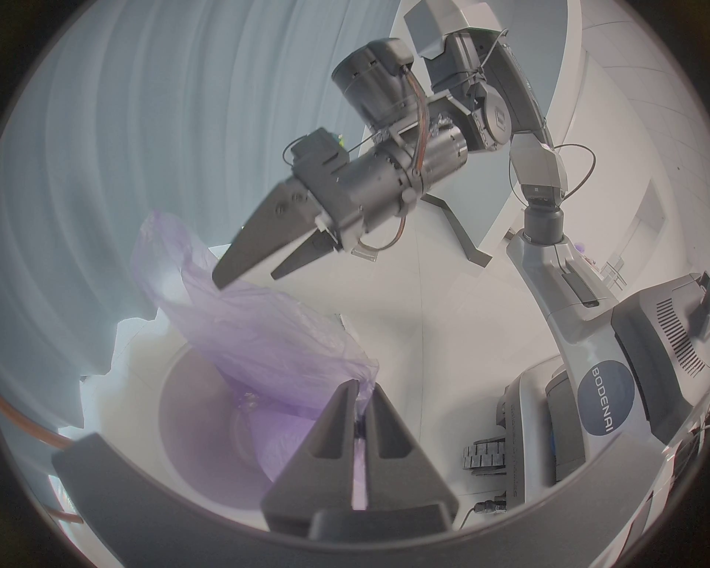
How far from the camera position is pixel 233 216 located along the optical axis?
0.597 meters

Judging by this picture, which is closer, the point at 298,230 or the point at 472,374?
the point at 298,230

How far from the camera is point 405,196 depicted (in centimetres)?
14.1

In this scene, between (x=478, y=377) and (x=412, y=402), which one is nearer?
(x=412, y=402)

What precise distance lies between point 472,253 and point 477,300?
1.355 ft

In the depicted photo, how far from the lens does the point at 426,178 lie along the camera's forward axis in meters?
0.138

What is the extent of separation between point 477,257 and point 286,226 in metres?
1.255

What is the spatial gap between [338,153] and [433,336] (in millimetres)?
607

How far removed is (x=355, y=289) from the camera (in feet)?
2.200

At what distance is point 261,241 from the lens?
0.408 feet

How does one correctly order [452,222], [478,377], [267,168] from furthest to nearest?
[452,222] → [267,168] → [478,377]

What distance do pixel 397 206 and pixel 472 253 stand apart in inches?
45.83

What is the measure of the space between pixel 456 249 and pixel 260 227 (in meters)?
1.272

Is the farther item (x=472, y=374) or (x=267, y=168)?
(x=267, y=168)

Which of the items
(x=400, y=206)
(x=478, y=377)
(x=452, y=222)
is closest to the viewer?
(x=400, y=206)

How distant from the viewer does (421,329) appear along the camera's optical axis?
0.606 meters

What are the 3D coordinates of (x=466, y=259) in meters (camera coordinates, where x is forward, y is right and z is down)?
(1.077, 0.691, -0.151)

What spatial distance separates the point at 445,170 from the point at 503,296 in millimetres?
1062

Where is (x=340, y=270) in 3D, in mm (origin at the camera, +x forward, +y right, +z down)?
(721, -56, -52)

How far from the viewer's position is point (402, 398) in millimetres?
430

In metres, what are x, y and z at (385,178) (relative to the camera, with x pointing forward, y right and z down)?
(0.130, 0.023, -0.078)

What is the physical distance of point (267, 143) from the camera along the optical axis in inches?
22.81

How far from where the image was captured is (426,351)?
548 millimetres
